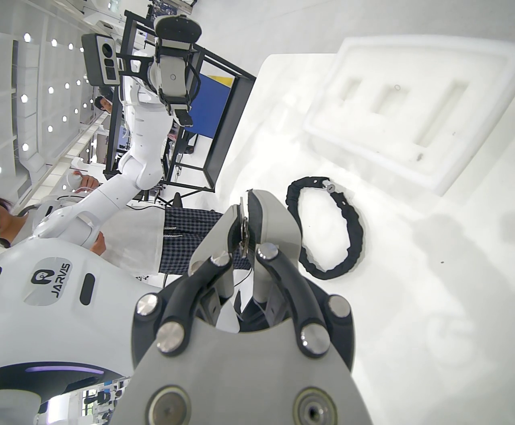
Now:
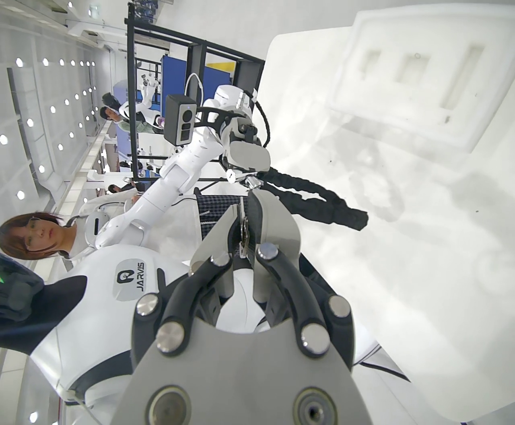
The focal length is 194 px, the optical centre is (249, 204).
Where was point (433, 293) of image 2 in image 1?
[385, 350]
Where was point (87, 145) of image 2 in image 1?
[78, 132]
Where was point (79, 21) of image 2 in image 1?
[97, 11]
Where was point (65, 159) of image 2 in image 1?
[52, 141]
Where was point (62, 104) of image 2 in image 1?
[62, 87]
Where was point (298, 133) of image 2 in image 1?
[275, 153]
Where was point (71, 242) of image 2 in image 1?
[16, 230]
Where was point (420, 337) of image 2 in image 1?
[366, 398]
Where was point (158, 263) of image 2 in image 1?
[89, 267]
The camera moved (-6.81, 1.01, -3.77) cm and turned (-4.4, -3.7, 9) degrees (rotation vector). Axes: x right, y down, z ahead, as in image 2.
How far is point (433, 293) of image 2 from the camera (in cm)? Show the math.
Match in image 1: (385, 350)
Lens distortion: too large to triangulate
Depth by eye ≈ 32.4 cm
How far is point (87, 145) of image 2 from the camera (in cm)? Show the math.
Match in image 1: (78, 132)
Lens distortion: too large to triangulate
Depth by eye ≈ 543.7 cm
